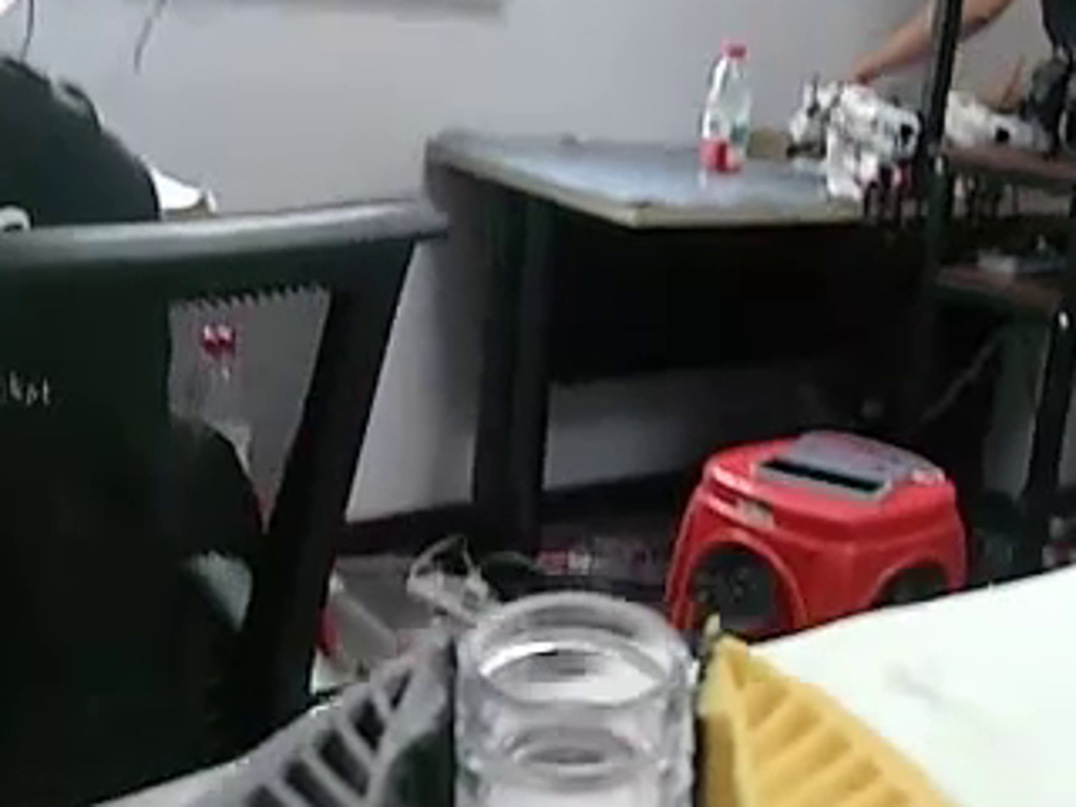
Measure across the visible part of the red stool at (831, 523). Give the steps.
Actual span ≈ 31.7 cm
Opposite edges: (675, 563), (952, 493)
Apparent span = √((952 - 675)² + (563 - 493)²) = 286 px
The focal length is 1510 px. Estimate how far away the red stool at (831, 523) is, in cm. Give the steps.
Distance = focal length × actual span / apparent span = 1510 × 31.7 / 286 = 167.4 cm
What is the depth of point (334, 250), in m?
0.559
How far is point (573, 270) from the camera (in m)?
2.187
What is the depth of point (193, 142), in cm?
203.8
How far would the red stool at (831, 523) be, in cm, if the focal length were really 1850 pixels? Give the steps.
Distance = focal length × actual span / apparent span = 1850 × 31.7 / 286 = 205.1 cm
